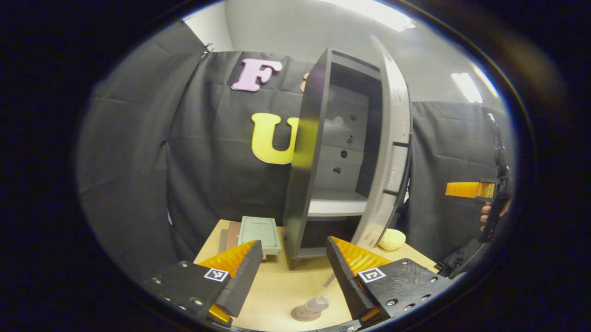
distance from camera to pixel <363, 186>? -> 71.7 cm.
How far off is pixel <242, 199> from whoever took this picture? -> 83.1 cm.
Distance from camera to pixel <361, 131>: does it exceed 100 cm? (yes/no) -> No.
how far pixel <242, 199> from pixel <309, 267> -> 57.3 cm.
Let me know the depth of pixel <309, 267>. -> 52.0 cm.
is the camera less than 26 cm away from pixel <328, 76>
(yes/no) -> No.
